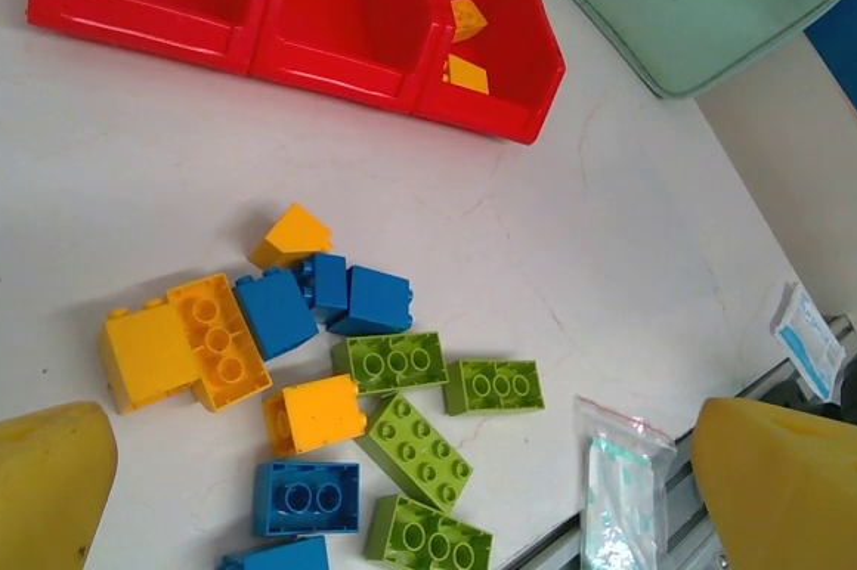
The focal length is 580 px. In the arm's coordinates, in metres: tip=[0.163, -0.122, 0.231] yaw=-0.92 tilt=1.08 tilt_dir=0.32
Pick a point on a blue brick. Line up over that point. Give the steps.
Blue brick: pixel (300, 496)
Spot straight below the gripper: (149, 513)
Gap right in the image ≈ 0.067 m
Gap up in the image ≈ 0.008 m
Image right, in the arm's axes = (cos(yaw), sin(yaw)) = (cos(-0.92), sin(-0.92)) = (0.606, -0.796)
Image up, in the arm's axes = (-sin(yaw), cos(yaw)) = (0.796, 0.606)
Move = gap right * image right + gap up * image up = 0.067 * (0.606, -0.796) + 0.008 * (0.796, 0.606) = (0.047, -0.048) m
Target = tip + move = (0.163, -0.122) + (0.047, -0.048) = (0.210, -0.170) m
Distance to move = sqrt(0.047^2 + (-0.048)^2) = 0.067 m
Lined up already (within 0.02 m)? 0.067 >= 0.02, so no
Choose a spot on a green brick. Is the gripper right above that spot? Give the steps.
Green brick: pixel (399, 440)
Spot straight below the gripper: (149, 513)
Gap right in the image ≈ 0.120 m
Gap up in the image ≈ 0.038 m
Image right, in the arm's axes = (cos(yaw), sin(yaw)) = (cos(-0.92), sin(-0.92)) = (0.606, -0.796)
Image up, in the arm's axes = (-sin(yaw), cos(yaw)) = (0.796, 0.606)
Move = gap right * image right + gap up * image up = 0.120 * (0.606, -0.796) + 0.038 * (0.796, 0.606) = (0.103, -0.072) m
Target = tip + move = (0.163, -0.122) + (0.103, -0.072) = (0.266, -0.194) m
Distance to move = sqrt(0.103^2 + (-0.072)^2) = 0.126 m
Lined up (within 0.02 m)? 0.126 >= 0.02, so no
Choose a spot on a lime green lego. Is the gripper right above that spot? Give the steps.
Lime green lego: pixel (386, 364)
Spot straight below the gripper: (149, 513)
Gap right in the image ≈ 0.111 m
Gap up in the image ≈ 0.079 m
Image right, in the arm's axes = (cos(yaw), sin(yaw)) = (cos(-0.92), sin(-0.92)) = (0.606, -0.796)
Image up, in the arm's axes = (-sin(yaw), cos(yaw)) = (0.796, 0.606)
Move = gap right * image right + gap up * image up = 0.111 * (0.606, -0.796) + 0.079 * (0.796, 0.606) = (0.130, -0.040) m
Target = tip + move = (0.163, -0.122) + (0.130, -0.040) = (0.293, -0.162) m
Distance to move = sqrt(0.130^2 + (-0.040)^2) = 0.136 m
Lined up (within 0.02 m)? 0.136 >= 0.02, so no
